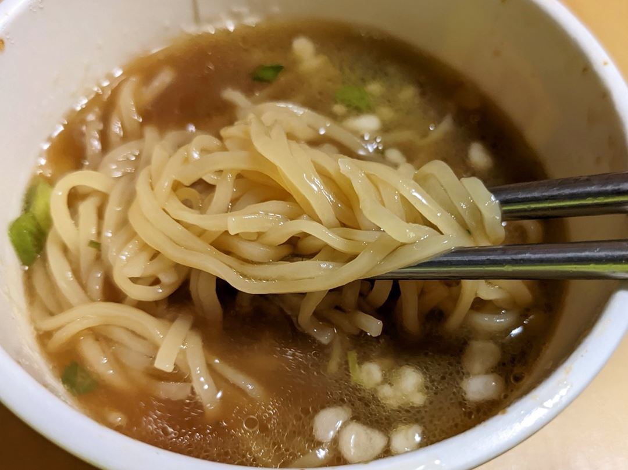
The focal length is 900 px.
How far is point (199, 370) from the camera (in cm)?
14.0
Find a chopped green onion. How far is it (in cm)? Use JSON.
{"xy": [27, 237], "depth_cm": 14.7}
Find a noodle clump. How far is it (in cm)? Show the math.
Position in the image: (246, 238)
Edges: (36, 265), (499, 216)
Apparent span = sqrt((499 - 36)^2 + (265 - 216)^2) = 466 px
Real span: about 7.4 cm
Distance = focal length * real span / apparent span = 900 * 7.4 / 466 = 14.3 cm
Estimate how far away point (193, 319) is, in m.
0.15
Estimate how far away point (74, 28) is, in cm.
15.2
